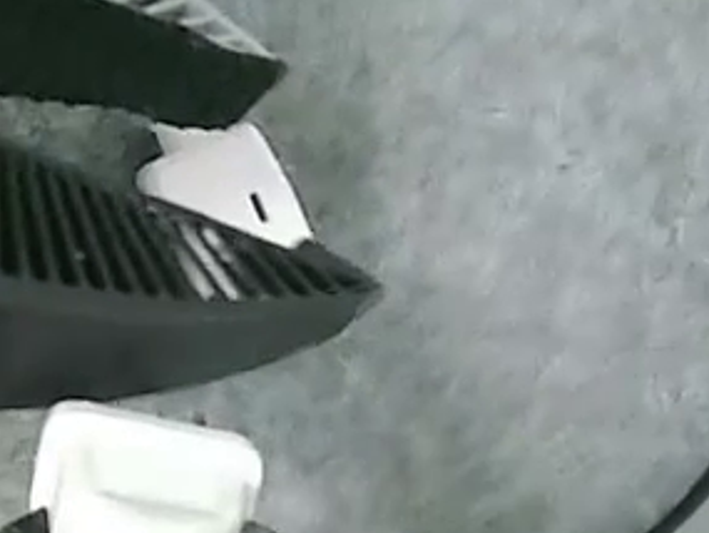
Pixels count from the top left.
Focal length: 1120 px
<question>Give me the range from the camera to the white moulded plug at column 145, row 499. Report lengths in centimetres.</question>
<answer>Approximately 11.6 centimetres.</answer>
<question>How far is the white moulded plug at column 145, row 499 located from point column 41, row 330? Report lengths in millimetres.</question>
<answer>Approximately 21 millimetres.</answer>
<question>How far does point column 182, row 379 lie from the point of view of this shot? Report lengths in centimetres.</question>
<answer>Approximately 13.7 centimetres.</answer>
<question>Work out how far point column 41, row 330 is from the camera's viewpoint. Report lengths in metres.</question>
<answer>Approximately 0.115 metres.</answer>
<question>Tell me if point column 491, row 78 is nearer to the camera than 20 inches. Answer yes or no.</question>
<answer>Yes.</answer>
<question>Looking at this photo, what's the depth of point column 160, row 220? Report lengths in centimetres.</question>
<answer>Approximately 13.5 centimetres.</answer>
